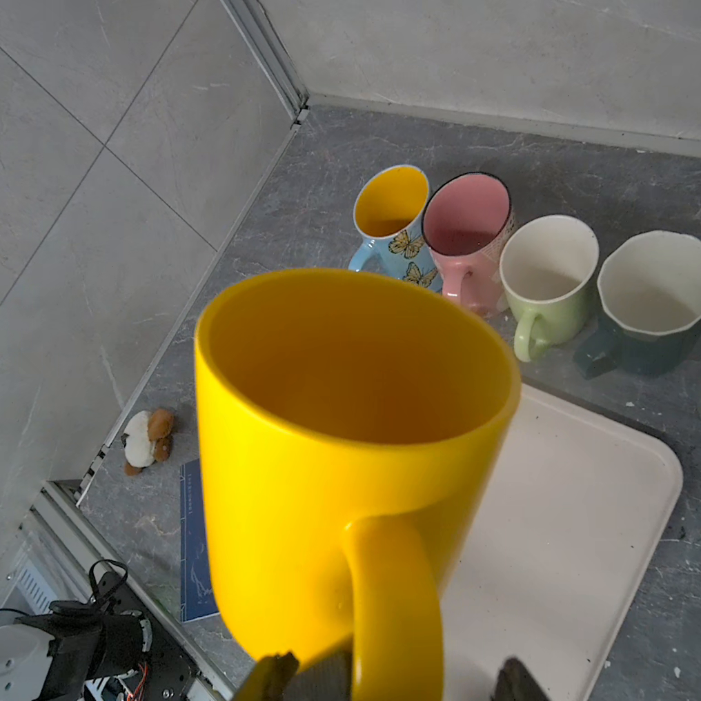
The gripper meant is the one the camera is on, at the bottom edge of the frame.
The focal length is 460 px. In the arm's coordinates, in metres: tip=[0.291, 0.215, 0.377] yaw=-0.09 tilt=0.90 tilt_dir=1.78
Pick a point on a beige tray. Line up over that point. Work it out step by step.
Beige tray: pixel (579, 513)
Where the gripper would land: (396, 678)
Offset right in the picture: about 0.047 m
Offset up in the picture: about 0.094 m
Picture right, in the arm's axes = (cos(yaw), sin(yaw)) = (cos(-0.09), sin(-0.09)) = (0.996, -0.090)
Picture up, in the arm's axes = (-sin(yaw), cos(yaw)) = (0.090, 0.996)
Move = offset right * picture right + offset up * picture up = 0.047 * (0.996, -0.090) + 0.094 * (0.090, 0.996) = (0.055, 0.089) m
Goal = tip + move = (0.291, 0.215) + (0.055, 0.089) = (0.346, 0.304) m
Distance to move = sqrt(0.055^2 + 0.089^2) = 0.105 m
Lined up before the move (within 0.02 m)? 0.105 >= 0.02, so no
